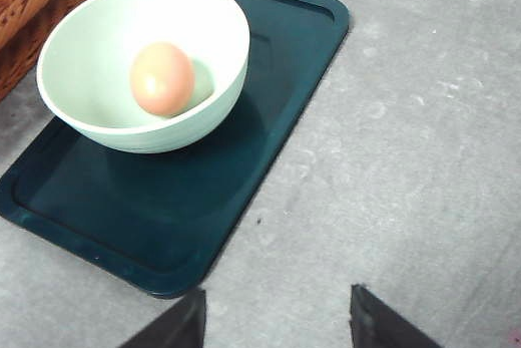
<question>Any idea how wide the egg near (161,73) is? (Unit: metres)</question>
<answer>0.042 metres</answer>
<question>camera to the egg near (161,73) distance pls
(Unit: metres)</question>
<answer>0.299 metres</answer>
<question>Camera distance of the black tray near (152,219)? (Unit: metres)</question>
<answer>0.292 metres</answer>
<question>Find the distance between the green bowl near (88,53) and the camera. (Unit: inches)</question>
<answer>12.3 inches</answer>
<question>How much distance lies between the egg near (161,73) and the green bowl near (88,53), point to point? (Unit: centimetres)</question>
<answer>5.8 centimetres</answer>
